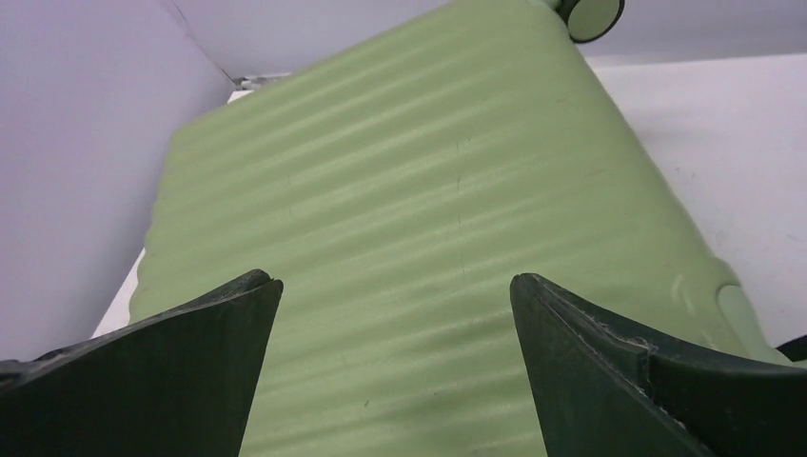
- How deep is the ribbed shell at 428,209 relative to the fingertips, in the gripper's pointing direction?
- 9.8 cm.
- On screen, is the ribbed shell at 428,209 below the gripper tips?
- No.
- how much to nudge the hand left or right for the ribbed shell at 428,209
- Right: 2.1 cm.
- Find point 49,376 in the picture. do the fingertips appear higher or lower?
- Higher.
